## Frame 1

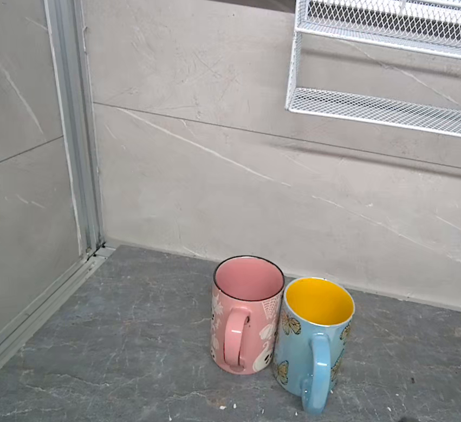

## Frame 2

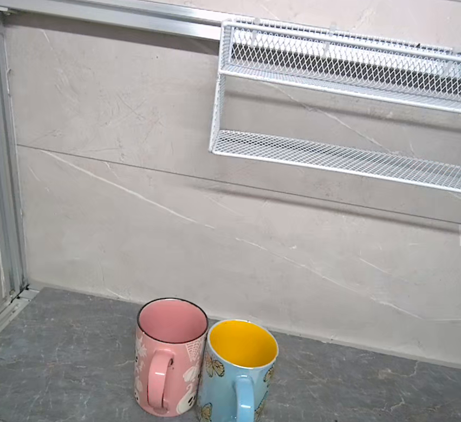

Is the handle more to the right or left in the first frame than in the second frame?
Right
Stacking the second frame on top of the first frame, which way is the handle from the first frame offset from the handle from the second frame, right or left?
Right
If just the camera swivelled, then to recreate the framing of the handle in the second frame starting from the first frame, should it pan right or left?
Right
